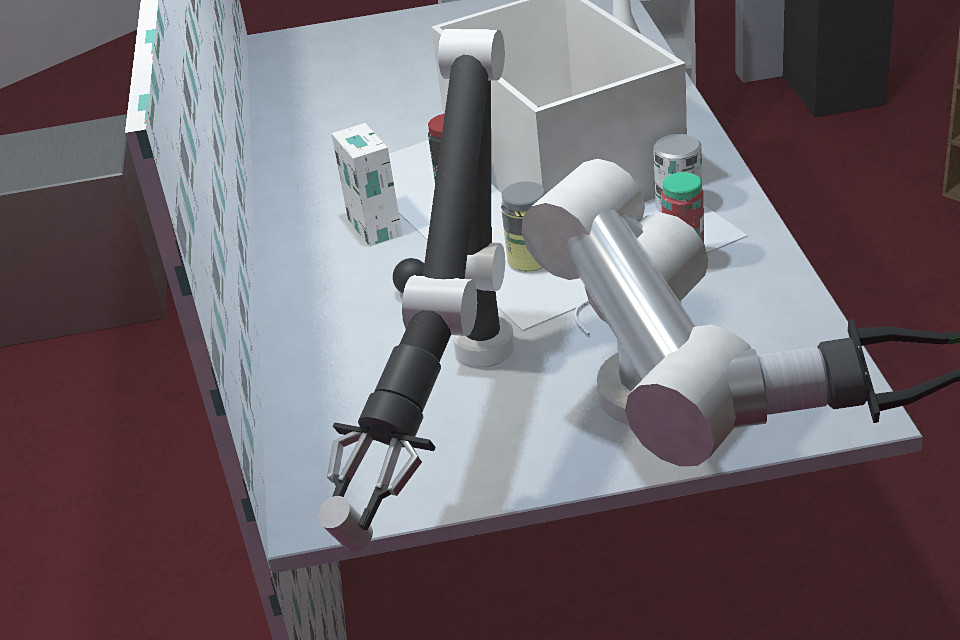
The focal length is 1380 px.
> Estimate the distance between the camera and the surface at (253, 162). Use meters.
2.47 m.
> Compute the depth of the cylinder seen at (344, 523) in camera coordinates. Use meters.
1.44 m.
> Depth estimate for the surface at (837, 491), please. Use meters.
2.88 m.
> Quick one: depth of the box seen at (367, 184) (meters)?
2.14 m.
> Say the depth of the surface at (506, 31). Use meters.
2.38 m.
